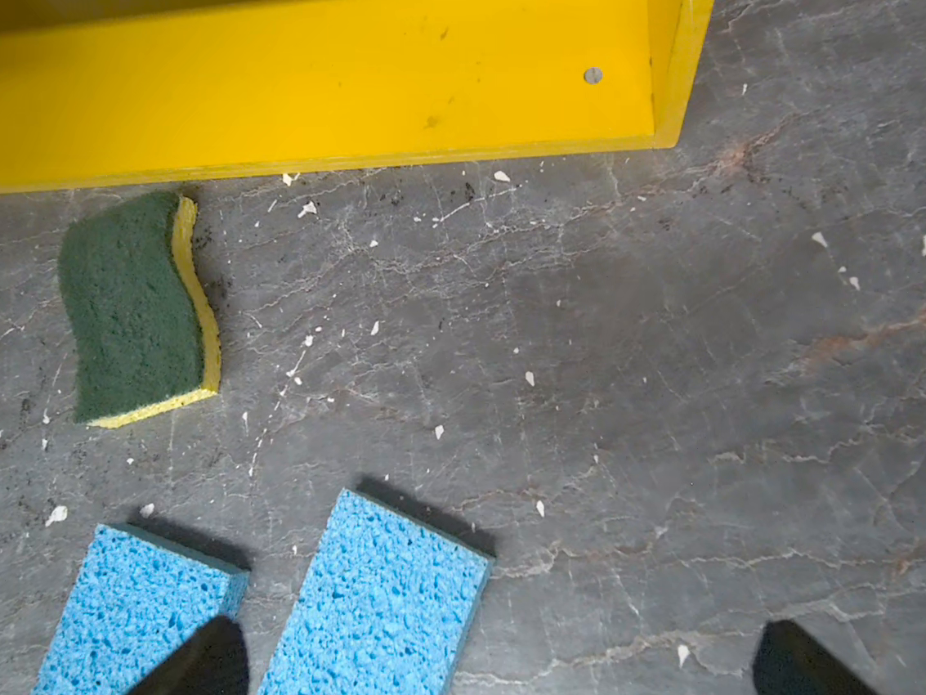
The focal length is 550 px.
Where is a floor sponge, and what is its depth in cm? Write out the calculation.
Pixel: (142, 320)
Edges: (124, 202), (152, 415)
Apparent span = √((152 − 124)² + (415 − 202)²) = 215 px
True span ≈ 11.5 cm
Depth = focal length × true span / apparent span = 550 × 11.5 / 215 = 29.4 cm
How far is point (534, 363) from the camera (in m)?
0.271
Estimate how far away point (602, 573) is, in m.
0.243
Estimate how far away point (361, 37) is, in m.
0.320
